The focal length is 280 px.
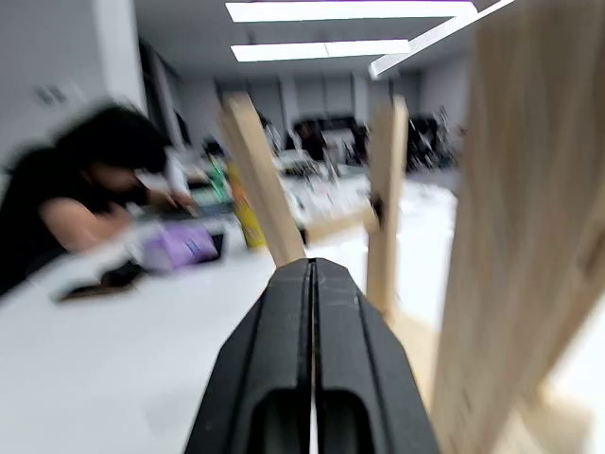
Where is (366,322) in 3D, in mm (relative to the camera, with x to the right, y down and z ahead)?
(13, 17, 65)

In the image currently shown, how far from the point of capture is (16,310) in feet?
1.536

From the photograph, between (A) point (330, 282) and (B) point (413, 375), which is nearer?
(B) point (413, 375)

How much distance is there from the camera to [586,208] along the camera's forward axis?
0.272ft

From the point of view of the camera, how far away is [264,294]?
0.245ft

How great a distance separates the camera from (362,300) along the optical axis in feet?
0.232

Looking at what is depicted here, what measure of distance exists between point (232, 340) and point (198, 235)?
1.921 feet

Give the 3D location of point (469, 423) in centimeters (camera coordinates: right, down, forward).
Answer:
(8.5, 9.3, 15.2)

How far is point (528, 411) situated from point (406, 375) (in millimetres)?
248

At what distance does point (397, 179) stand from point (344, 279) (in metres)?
0.225

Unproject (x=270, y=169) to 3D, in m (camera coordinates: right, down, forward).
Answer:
(-0.025, -0.051, 0.188)

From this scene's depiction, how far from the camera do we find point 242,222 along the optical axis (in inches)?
24.58

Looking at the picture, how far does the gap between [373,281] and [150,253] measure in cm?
44.2

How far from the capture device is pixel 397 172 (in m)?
0.274

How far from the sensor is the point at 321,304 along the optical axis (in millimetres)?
69

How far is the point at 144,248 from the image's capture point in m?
0.554

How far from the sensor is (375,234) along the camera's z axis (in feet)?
0.978

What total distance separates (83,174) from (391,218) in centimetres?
92.3

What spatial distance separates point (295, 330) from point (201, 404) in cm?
2.3
